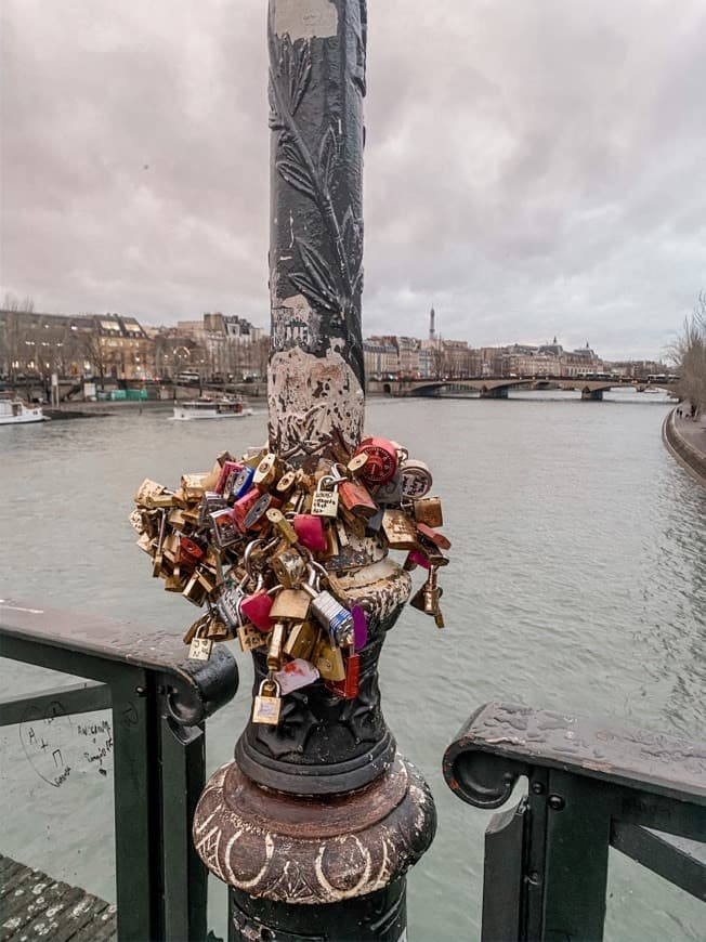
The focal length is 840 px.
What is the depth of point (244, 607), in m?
0.89
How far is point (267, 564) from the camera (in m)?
0.91
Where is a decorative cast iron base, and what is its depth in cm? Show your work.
Position in the image: (313, 836)
Edge pixels: (194, 840), (434, 829)
Size in the image = sqrt((434 - 194)**2 + (840 - 829)**2) = 240 px
True size ~ 26.7 cm
Depth = focal length * true size / size in the image = 840 * 26.7 / 240 = 93.5 cm
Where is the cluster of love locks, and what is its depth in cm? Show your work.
Position in the image: (288, 552)
Edge pixels: (156, 576), (442, 524)
Size in the image = sqrt((442 - 156)**2 + (576 - 524)**2) = 291 px
True size ~ 31.6 cm
Depth = focal length * true size / size in the image = 840 * 31.6 / 291 = 91.2 cm
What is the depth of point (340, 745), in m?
0.95
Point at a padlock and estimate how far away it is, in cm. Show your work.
Position in the image: (328, 610)
Edge pixels: (309, 566), (348, 644)
Size in the image = sqrt((348 - 309)**2 + (644 - 566)**2) = 87 px
True size ~ 9.0 cm
Depth = focal length * true size / size in the image = 840 * 9.0 / 87 = 86.9 cm
